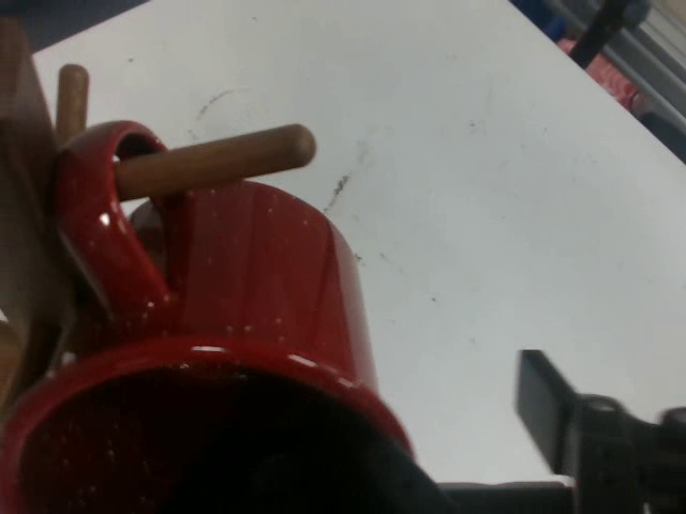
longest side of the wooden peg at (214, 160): 46 mm
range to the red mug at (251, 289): 158 mm
